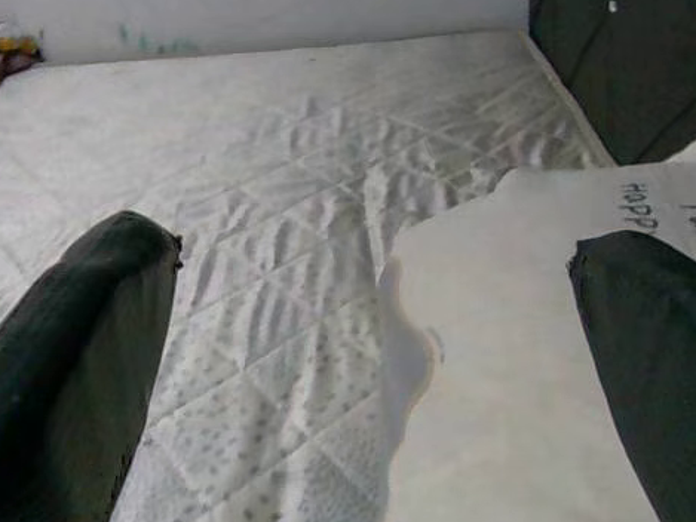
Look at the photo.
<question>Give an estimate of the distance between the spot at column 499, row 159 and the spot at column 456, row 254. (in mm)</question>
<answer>388 millimeters</answer>
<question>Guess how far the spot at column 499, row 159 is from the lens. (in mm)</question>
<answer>815 millimeters</answer>
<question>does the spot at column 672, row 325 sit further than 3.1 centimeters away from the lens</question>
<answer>Yes</answer>
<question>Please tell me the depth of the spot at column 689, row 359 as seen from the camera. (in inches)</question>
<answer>3.0 inches</answer>
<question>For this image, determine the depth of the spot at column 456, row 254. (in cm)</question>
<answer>46.9 centimeters</answer>
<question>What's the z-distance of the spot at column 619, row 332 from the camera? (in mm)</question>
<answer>92 millimeters</answer>
